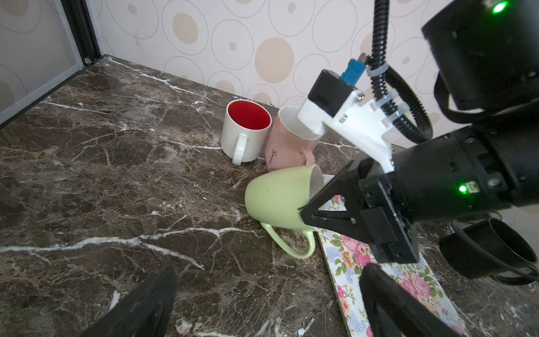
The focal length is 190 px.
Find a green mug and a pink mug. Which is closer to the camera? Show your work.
Green mug: at (280, 198), depth ≈ 23.9 cm
Pink mug: at (289, 146), depth ≈ 29.4 cm
Comparison: 23.9 < 29.4
Answer: green mug
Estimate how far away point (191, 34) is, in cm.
45.3
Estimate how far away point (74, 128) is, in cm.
30.1
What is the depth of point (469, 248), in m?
0.359
